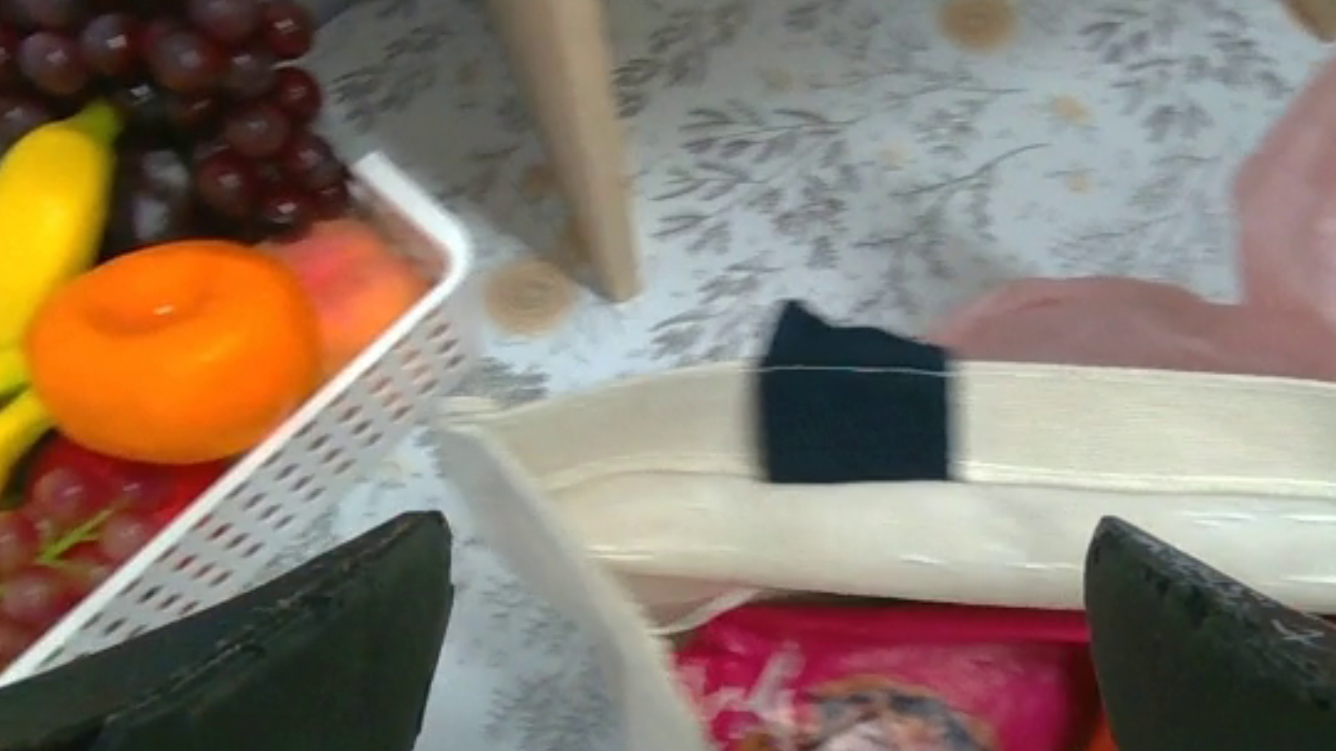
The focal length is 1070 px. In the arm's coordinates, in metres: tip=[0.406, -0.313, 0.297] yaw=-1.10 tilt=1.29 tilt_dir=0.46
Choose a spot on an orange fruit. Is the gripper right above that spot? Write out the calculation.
Orange fruit: at (174, 345)
Spot straight below the gripper: (735, 740)
Error right in the image ≈ -0.176 m
Error up in the image ≈ 0.104 m
Image right, in the arm's axes = (cos(yaw), sin(yaw)) = (cos(-1.10), sin(-1.10)) = (0.454, -0.891)
Image up, in the arm's axes = (-sin(yaw), cos(yaw)) = (0.891, 0.454)
Move = error right × image right + error up × image up = -0.176 × (0.454, -0.891) + 0.104 × (0.891, 0.454) = (0.013, 0.204) m
Goal = tip + move = (0.406, -0.313) + (0.013, 0.204) = (0.419, -0.109) m
Length of the move = √(0.013² + 0.204²) = 0.204 m
Lined up (within 0.02 m)? 0.204 ≥ 0.02, so no
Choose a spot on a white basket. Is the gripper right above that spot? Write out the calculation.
White basket: at (202, 561)
Spot straight below the gripper: (735, 740)
Error right in the image ≈ -0.189 m
Error up in the image ≈ 0.057 m
Image right, in the arm's axes = (cos(yaw), sin(yaw)) = (cos(-1.10), sin(-1.10)) = (0.454, -0.891)
Image up, in the arm's axes = (-sin(yaw), cos(yaw)) = (0.891, 0.454)
Move = error right × image right + error up × image up = -0.189 × (0.454, -0.891) + 0.057 × (0.891, 0.454) = (-0.035, 0.194) m
Goal = tip + move = (0.406, -0.313) + (-0.035, 0.194) = (0.371, -0.119) m
Length of the move = √((-0.035)² + 0.194²) = 0.197 m
Lined up (within 0.02 m)? 0.197 ≥ 0.02, so no
